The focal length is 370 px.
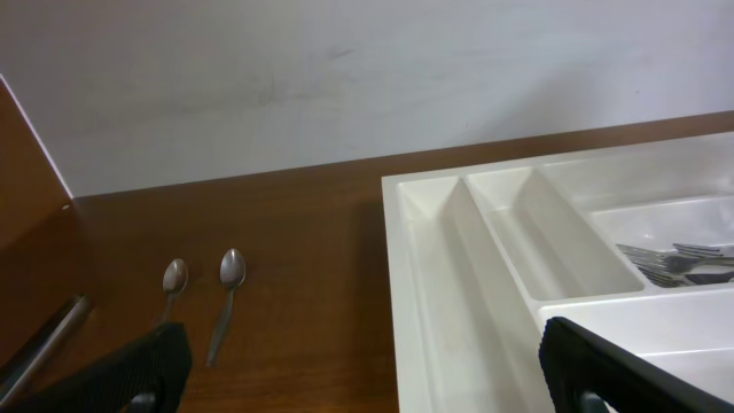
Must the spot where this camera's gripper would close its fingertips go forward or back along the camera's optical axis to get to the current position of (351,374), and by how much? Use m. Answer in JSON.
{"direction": "forward", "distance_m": 0.187}

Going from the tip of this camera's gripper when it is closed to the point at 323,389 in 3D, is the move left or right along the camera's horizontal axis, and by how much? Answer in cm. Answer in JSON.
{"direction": "left", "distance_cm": 3.2}

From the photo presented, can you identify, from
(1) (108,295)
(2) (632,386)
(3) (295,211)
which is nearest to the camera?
(2) (632,386)

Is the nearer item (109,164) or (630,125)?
(630,125)

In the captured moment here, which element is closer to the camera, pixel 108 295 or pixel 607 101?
pixel 108 295

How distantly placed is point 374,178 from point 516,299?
1.070ft

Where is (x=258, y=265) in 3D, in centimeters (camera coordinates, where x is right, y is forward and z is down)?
(-12.4, 41.8, 6.5)

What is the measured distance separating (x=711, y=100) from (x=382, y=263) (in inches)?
23.91

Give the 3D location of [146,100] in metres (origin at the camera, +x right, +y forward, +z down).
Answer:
(-0.352, 0.584, -0.170)

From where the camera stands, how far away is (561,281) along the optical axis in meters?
0.337

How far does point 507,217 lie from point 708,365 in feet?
0.716

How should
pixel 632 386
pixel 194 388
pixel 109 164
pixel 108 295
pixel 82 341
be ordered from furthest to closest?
pixel 109 164 → pixel 108 295 → pixel 82 341 → pixel 194 388 → pixel 632 386

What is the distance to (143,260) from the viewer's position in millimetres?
460

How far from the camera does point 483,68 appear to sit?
56.3 centimetres

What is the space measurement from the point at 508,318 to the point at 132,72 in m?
0.619

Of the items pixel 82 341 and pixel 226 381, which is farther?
pixel 82 341

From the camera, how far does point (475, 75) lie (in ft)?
1.865

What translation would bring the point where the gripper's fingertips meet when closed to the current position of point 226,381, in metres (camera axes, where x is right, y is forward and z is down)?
(-0.111, 0.197, 0.104)

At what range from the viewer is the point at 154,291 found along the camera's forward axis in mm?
404

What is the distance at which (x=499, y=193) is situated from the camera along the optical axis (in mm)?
431

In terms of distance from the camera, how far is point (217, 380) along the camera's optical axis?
0.966 feet

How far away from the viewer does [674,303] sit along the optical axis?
0.238 meters

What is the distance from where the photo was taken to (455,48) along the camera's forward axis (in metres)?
0.550

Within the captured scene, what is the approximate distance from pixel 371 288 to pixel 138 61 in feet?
1.642

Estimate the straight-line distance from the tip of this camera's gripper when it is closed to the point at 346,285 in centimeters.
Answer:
27.9

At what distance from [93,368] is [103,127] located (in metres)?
0.682

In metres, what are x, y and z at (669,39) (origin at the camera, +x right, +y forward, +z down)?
(0.442, 0.542, -0.247)
